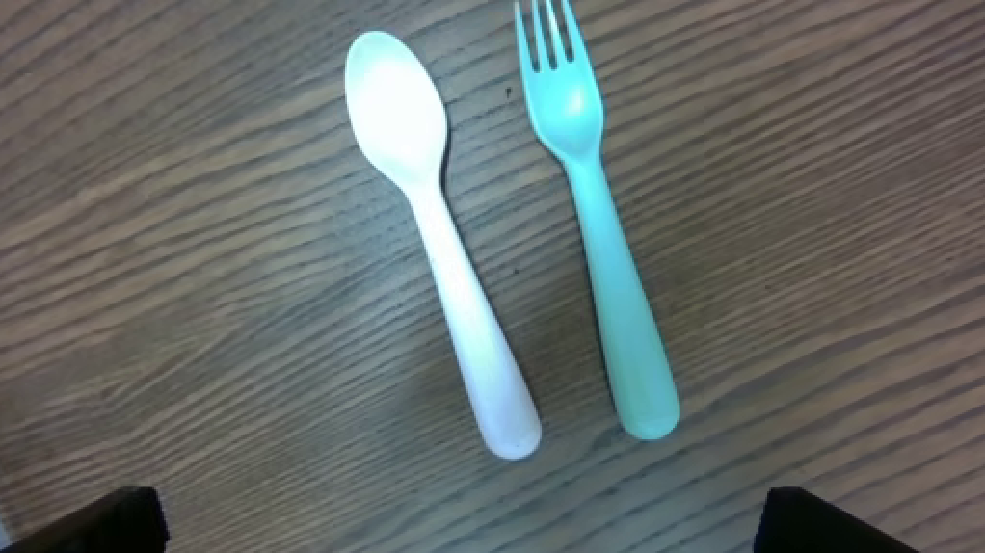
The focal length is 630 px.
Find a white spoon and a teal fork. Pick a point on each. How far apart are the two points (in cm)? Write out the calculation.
White spoon: at (399, 120), depth ≈ 21.8 cm
Teal fork: at (558, 83), depth ≈ 21.6 cm
Difference in the image plane ≈ 5.6 cm
Depth difference = 21.8 - 21.6 = 0.2 cm
Distance = √(difference in the image plane² + depth difference²) = √(5.6² + 0.2²) = 5.6 cm
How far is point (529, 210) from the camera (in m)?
0.227
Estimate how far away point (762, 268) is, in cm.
22.3
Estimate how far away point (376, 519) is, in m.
0.243
